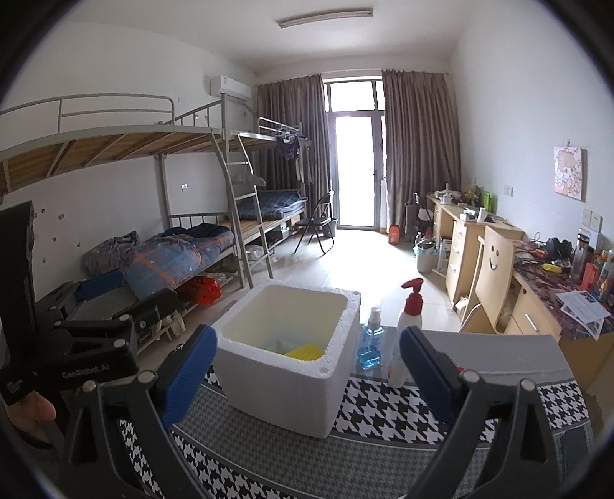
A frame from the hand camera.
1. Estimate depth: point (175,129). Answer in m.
1.227m
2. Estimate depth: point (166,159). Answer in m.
2.132m
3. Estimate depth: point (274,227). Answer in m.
2.861m
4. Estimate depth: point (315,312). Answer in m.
0.369m
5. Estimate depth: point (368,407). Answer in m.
0.315m
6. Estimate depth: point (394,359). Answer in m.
0.330m
